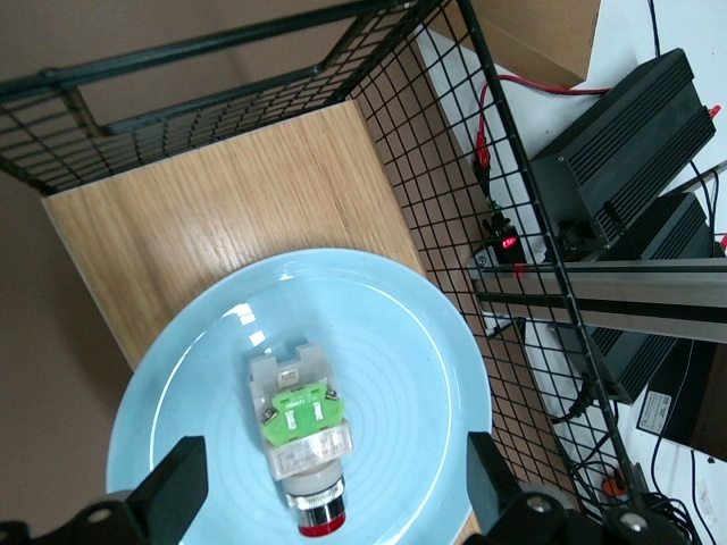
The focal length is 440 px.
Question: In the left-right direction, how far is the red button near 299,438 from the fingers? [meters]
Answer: 0.018 left

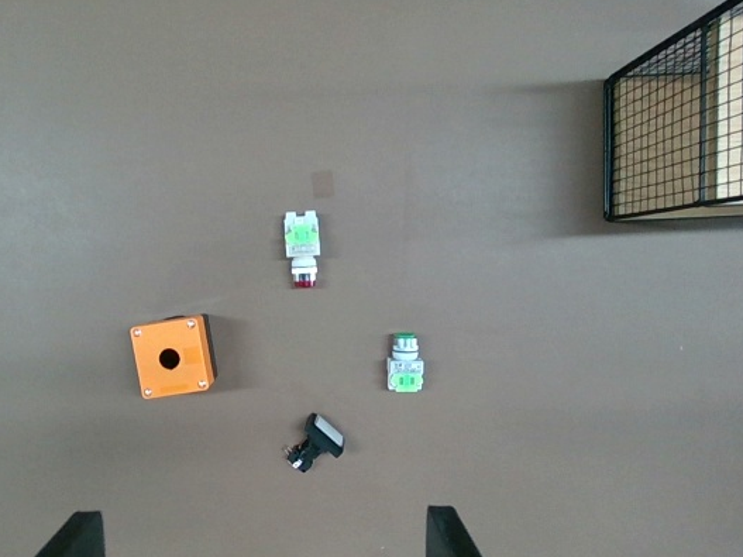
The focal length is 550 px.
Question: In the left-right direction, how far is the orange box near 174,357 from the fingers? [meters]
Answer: 0.127 left

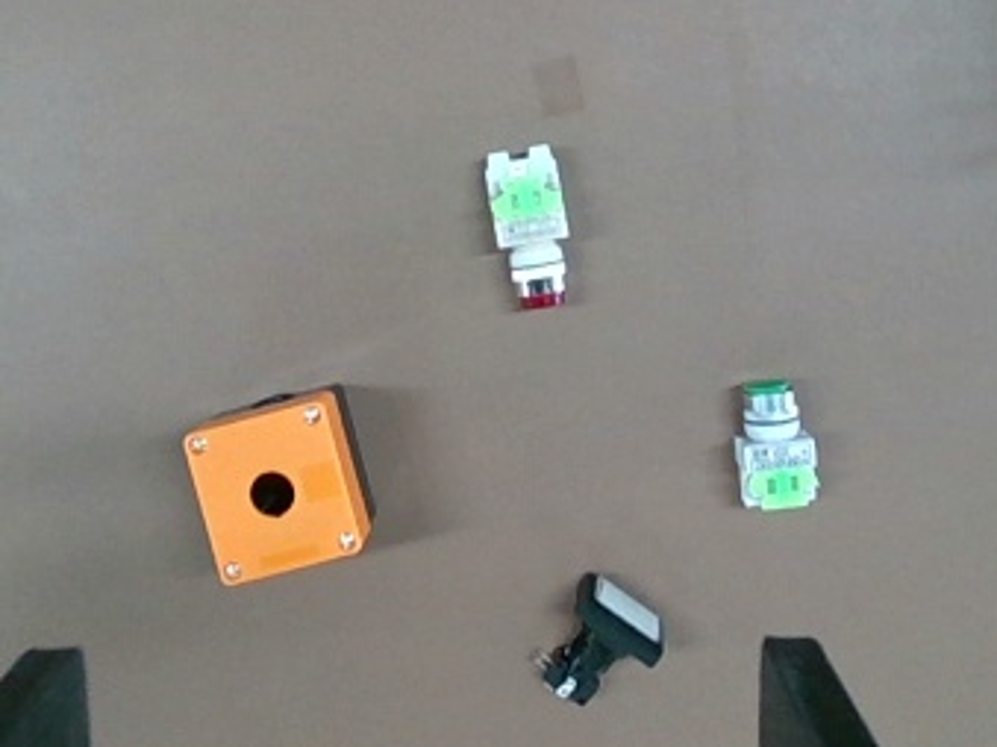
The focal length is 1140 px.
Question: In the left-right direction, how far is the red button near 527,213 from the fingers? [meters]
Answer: 0.022 right

